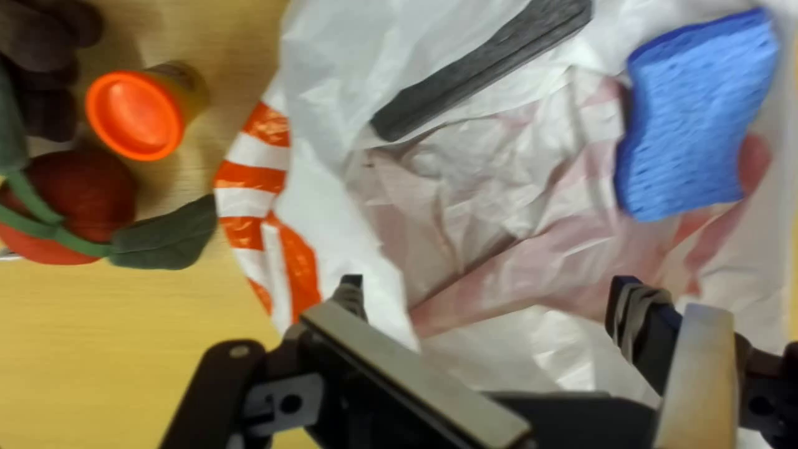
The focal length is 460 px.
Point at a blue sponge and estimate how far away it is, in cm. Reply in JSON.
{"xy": [695, 119], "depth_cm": 26.8}
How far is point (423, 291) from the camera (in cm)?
35.7
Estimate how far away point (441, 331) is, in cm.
35.3
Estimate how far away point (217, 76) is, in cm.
29.9
